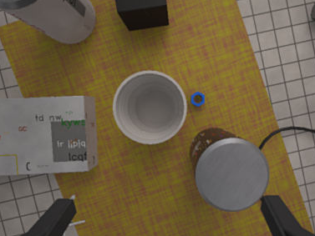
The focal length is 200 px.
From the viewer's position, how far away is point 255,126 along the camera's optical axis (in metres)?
0.286

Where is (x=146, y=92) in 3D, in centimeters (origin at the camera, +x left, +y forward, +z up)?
(1.2, 29.4, 3.8)

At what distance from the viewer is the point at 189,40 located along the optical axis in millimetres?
290

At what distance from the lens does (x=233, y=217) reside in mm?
298

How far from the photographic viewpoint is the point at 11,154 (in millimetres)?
289

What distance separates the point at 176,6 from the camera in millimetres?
290

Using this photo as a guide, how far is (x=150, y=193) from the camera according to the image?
1.015 ft

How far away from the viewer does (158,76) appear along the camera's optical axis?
0.230 m

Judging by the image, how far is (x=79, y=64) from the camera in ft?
1.018

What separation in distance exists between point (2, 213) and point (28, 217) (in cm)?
3.8

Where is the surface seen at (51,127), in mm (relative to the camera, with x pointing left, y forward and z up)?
(132, 281, -11)
